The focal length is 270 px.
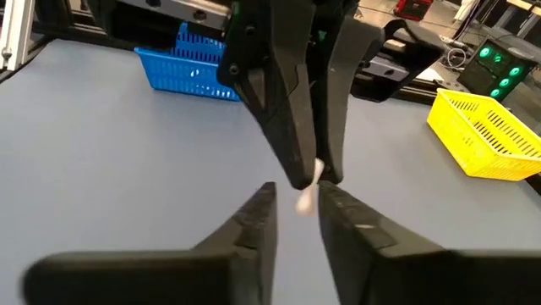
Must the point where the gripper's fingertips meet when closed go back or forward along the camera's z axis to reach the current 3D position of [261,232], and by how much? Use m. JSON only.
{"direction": "back", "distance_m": 0.043}

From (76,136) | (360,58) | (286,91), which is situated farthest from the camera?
(76,136)

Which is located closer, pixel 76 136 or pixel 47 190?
pixel 47 190

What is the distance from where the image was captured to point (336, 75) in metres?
0.128

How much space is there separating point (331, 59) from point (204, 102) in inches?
10.98

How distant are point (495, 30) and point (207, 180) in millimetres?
3958

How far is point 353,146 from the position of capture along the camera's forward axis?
14.90 inches

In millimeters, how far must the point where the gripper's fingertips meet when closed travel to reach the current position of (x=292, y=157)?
18

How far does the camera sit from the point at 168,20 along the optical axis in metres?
0.142

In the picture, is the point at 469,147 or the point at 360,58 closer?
the point at 360,58

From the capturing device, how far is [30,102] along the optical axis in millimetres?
310

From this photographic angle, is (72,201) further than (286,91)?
Yes

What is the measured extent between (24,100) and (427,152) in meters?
0.524

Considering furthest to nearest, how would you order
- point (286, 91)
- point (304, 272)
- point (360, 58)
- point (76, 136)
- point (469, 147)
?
1. point (469, 147)
2. point (76, 136)
3. point (304, 272)
4. point (360, 58)
5. point (286, 91)

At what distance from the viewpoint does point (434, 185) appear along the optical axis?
13.95 inches

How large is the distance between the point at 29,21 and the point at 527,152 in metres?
0.720

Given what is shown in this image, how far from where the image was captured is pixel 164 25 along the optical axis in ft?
0.466

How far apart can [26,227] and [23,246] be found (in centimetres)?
1.6

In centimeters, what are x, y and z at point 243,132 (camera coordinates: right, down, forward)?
(-3.5, -2.5, 34.9)

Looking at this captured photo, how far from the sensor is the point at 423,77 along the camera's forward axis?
1.992ft

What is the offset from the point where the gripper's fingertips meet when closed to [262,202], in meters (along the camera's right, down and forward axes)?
(-0.013, -0.003, -0.025)

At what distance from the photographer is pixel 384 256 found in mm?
56

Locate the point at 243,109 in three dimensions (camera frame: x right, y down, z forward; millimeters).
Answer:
(-38, -60, 386)

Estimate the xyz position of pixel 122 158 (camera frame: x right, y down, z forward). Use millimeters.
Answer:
(-151, 7, 278)

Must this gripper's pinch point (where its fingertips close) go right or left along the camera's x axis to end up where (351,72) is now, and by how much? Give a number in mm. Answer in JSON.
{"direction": "right", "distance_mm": 28}

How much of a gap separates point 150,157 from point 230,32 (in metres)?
0.204

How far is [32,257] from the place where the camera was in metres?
0.196
